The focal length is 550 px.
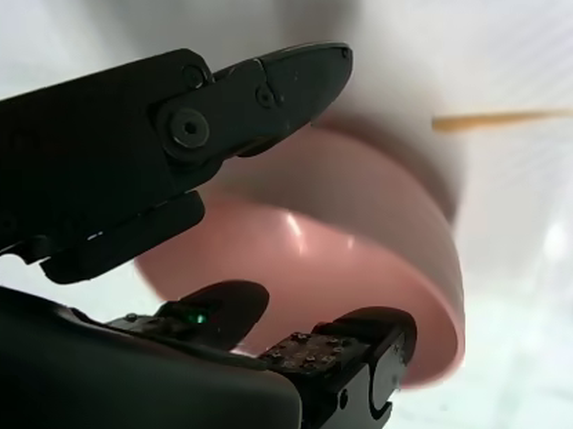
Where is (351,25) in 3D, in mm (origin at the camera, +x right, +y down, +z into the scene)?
(20, -57, 169)

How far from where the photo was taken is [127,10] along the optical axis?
0.649 ft

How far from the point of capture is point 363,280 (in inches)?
8.62

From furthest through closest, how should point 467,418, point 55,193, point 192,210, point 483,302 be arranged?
1. point 467,418
2. point 483,302
3. point 192,210
4. point 55,193

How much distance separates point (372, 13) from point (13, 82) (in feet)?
0.567

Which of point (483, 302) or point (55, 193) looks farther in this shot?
point (483, 302)

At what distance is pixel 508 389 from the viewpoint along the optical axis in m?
0.308

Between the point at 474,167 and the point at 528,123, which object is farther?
the point at 474,167

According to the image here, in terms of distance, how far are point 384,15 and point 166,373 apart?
0.130m

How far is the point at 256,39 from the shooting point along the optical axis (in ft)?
0.612

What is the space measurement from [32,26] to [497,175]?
0.609ft

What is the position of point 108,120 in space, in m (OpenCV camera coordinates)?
(-0.026, -0.014, 0.082)

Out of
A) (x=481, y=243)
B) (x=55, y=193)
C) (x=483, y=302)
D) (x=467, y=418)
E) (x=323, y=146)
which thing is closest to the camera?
(x=55, y=193)

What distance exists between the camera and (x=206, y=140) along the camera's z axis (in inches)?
3.63

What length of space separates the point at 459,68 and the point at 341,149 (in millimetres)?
43

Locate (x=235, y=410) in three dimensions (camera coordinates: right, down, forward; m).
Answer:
(-0.007, 0.029, 0.078)

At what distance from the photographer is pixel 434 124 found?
0.607 ft

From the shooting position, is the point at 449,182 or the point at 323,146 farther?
the point at 449,182

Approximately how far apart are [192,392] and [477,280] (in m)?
0.194

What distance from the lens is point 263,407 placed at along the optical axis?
0.082 meters

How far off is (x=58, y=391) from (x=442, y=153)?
161 mm

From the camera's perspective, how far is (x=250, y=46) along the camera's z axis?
7.45 inches

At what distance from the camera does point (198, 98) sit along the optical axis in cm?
9.1
